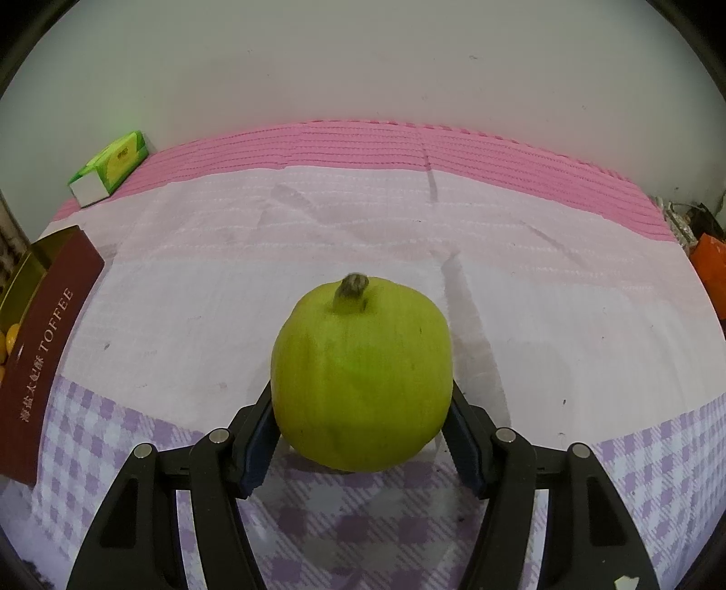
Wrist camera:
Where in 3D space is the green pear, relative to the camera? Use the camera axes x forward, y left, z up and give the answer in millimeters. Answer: (72, 0, -18)
